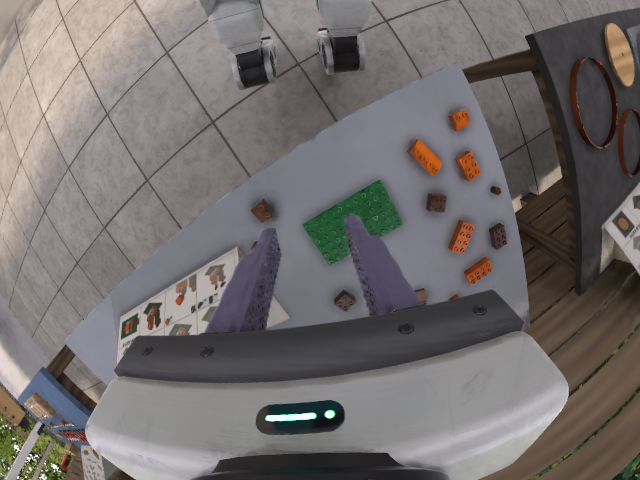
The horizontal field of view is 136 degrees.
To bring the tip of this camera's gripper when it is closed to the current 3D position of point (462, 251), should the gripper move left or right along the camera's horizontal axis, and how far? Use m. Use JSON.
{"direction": "right", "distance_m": 0.295}

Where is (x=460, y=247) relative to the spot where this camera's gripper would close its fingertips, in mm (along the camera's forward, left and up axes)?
(284, -288, -18)

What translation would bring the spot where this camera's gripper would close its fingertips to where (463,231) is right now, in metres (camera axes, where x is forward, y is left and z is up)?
(0.271, -0.288, 0.014)

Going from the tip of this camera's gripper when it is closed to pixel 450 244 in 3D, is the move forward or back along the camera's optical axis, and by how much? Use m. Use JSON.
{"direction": "forward", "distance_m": 0.295}

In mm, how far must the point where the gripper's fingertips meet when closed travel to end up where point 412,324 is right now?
144

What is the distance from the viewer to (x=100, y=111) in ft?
3.201

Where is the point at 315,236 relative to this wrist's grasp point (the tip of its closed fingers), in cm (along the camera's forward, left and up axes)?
(27.8, 0.2, 0.3)

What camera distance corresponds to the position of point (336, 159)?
0.441 meters

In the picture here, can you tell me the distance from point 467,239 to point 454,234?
2.9 centimetres

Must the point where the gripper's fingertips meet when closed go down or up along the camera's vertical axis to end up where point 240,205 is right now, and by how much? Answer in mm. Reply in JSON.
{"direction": "up", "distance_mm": 59}

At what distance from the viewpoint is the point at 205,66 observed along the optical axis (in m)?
0.961

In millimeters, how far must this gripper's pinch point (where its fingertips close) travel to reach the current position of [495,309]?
154

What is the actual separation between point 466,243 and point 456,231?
0.033 meters

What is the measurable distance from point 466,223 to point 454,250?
6.0 cm

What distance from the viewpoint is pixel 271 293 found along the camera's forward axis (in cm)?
15.8

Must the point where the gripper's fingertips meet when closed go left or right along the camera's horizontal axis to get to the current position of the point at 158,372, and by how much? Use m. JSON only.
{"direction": "left", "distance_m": 0.042}

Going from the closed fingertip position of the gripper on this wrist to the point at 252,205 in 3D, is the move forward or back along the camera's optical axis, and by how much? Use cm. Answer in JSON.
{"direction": "forward", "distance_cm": 25.8}

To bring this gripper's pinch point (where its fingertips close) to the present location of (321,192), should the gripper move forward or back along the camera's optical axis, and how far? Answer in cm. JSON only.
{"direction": "forward", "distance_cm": 25.4}

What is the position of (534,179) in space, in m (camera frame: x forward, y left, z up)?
(1.199, -1.254, 0.354)

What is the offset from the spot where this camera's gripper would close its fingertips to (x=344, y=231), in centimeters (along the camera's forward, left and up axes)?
(27.6, -5.0, 1.2)
